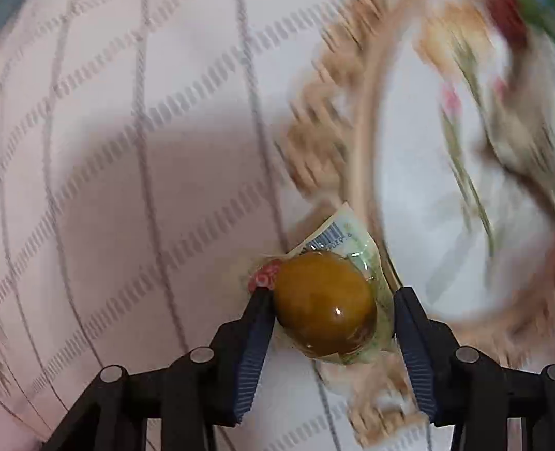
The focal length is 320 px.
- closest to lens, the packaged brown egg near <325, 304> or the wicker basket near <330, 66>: The packaged brown egg
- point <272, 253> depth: 0.136m
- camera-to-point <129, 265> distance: 0.139m
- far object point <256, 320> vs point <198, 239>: Point <198, 239>
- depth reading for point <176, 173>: 0.136m
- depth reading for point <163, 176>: 0.136m
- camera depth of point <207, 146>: 0.135m
